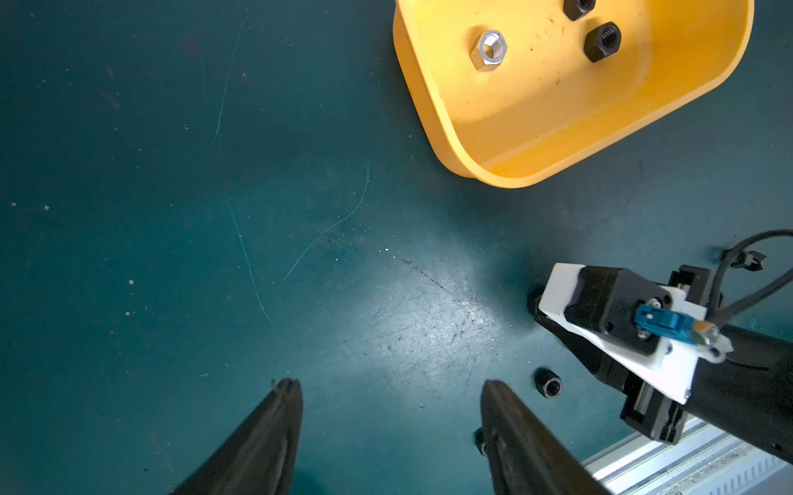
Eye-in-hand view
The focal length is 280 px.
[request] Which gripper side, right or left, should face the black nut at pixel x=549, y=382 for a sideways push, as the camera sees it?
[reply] right
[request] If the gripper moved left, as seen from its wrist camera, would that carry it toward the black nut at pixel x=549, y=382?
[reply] no
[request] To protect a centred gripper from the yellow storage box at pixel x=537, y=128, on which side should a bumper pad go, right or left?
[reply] right
